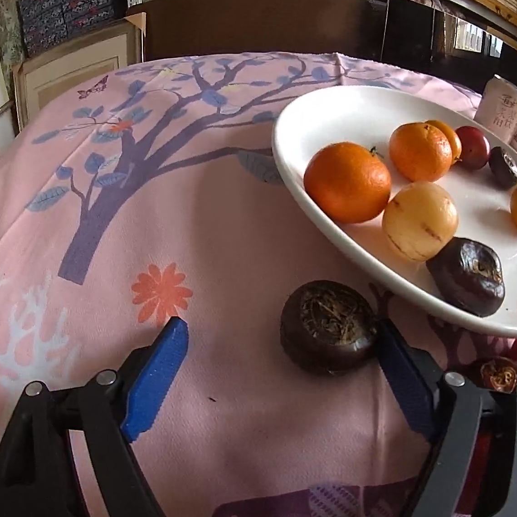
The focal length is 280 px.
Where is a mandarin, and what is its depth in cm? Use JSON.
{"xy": [347, 180], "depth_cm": 12.0}
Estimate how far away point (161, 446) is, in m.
0.08
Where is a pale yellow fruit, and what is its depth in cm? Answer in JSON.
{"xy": [420, 219], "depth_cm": 10.9}
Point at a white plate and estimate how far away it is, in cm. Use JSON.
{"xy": [297, 130], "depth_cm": 17.4}
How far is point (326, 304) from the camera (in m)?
0.10
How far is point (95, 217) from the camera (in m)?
0.15
